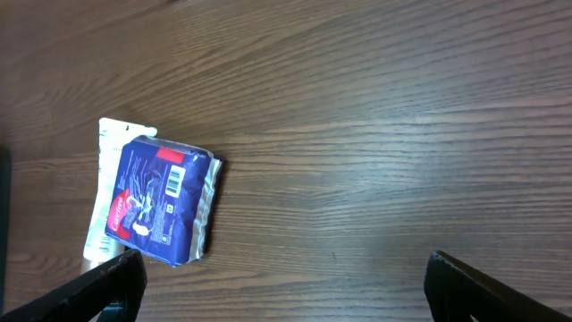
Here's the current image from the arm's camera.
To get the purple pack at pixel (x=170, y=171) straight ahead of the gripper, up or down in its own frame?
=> You'd move down.
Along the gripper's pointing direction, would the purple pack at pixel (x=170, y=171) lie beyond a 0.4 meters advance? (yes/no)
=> No.
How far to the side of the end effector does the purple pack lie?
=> For the purple pack: 0.126 meters left.
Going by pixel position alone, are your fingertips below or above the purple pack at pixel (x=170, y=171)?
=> The fingertips appear below the purple pack at pixel (x=170, y=171) in the shot.
